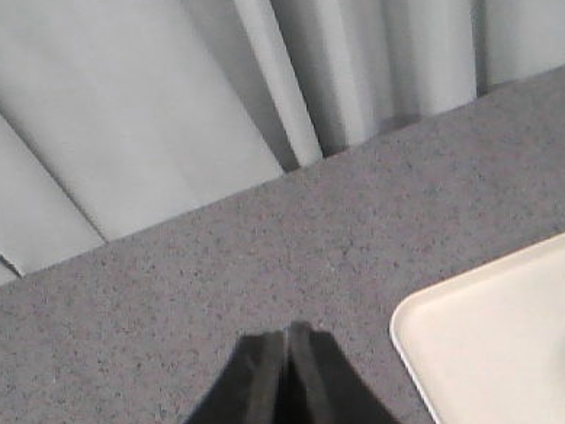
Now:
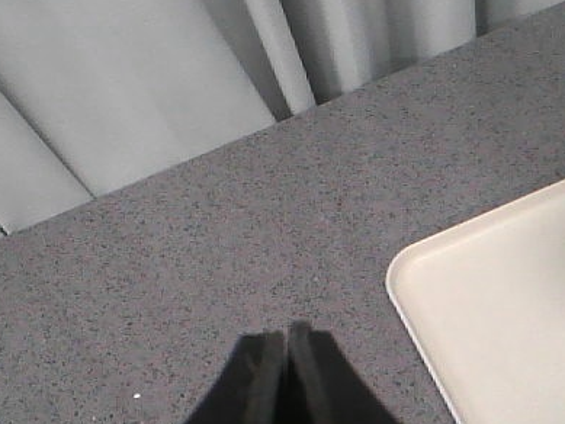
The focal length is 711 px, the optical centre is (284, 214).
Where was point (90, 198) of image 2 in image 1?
[102, 242]
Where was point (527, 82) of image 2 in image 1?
[526, 140]
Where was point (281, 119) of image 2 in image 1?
[289, 171]
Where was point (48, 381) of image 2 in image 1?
[58, 420]
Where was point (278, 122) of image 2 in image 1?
[286, 173]
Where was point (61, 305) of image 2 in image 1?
[72, 346]
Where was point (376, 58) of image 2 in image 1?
[381, 113]
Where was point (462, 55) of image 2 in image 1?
[463, 114]
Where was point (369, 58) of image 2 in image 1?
[375, 114]
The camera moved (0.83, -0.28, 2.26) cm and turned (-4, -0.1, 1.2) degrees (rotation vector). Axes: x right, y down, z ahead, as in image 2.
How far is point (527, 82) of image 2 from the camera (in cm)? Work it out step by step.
Match in image 1: (526, 140)
Lens distortion: small
Corrected for the turn = (526, 140) rotated by (4, 0.1, -1.2) degrees = (528, 84)
Disparity in y = 84 − 82 = 2 px, too small to triangulate
Depth by eye ≈ 63.7 cm
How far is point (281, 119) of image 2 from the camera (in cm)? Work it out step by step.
Match in image 1: (289, 171)
Lens distortion: small
Corrected for the turn = (289, 171) rotated by (4, 0.1, -1.2) degrees = (289, 121)
Disparity in x = 289 − 281 = 8 px, too small to triangulate
Depth by eye ≈ 70.7 cm
